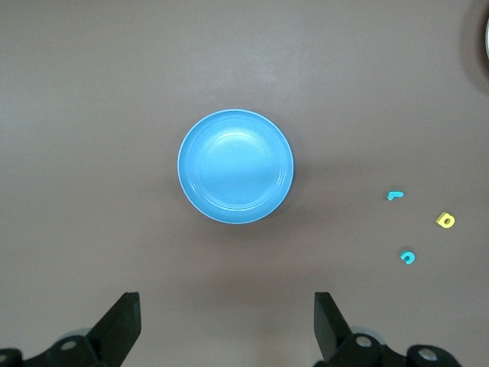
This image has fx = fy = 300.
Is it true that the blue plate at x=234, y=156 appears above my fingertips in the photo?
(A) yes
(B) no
A
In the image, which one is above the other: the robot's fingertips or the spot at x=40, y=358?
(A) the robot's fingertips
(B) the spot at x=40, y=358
A
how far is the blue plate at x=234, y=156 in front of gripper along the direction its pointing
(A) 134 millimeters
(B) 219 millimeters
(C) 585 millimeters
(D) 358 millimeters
D
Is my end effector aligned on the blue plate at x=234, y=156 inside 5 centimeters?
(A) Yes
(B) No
B
